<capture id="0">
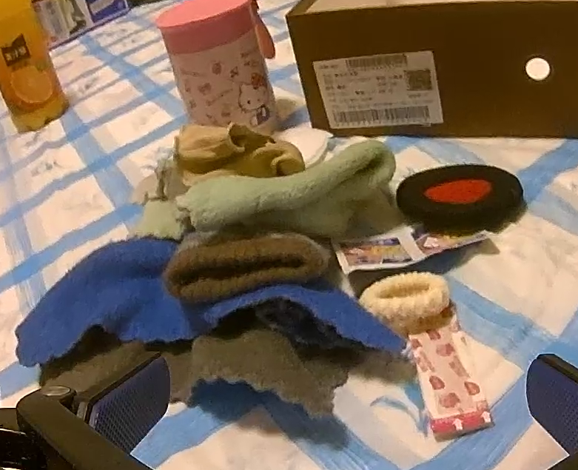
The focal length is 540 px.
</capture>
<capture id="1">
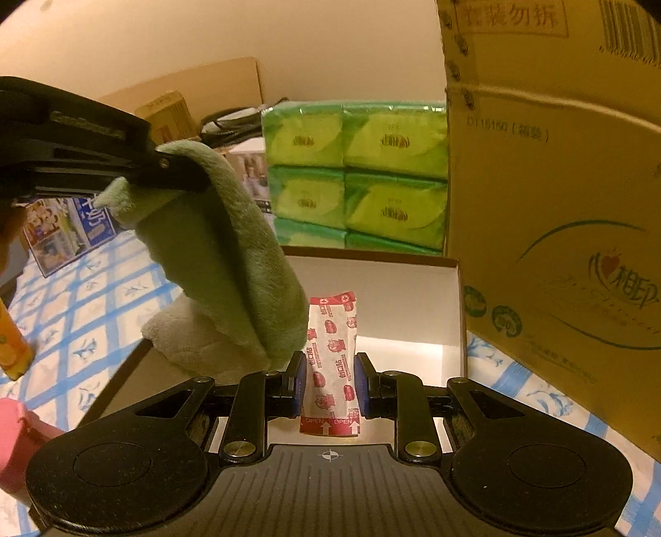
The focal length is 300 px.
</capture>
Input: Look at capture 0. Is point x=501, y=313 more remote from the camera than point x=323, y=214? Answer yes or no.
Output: No.
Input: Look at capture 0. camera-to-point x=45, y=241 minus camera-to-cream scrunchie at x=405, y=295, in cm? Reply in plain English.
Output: It's 16.1 centimeters farther away.
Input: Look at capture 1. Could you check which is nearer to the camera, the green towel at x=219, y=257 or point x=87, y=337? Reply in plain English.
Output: The green towel at x=219, y=257, by the look of it.
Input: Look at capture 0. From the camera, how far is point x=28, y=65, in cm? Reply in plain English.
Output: Point x=28, y=65 sits about 66.6 centimeters away.
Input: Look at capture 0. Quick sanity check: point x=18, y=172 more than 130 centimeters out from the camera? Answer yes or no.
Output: No.
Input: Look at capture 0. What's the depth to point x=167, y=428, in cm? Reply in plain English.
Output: Roughly 29.3 centimeters from the viewpoint.
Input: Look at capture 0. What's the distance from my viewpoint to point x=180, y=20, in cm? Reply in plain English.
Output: 44.5 centimeters, roughly.
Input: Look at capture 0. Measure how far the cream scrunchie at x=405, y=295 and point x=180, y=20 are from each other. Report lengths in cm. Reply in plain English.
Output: About 30.3 centimeters.
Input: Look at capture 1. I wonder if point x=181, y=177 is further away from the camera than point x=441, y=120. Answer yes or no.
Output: No.
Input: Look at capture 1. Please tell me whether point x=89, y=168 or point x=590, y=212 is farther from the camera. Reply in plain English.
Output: Point x=590, y=212.
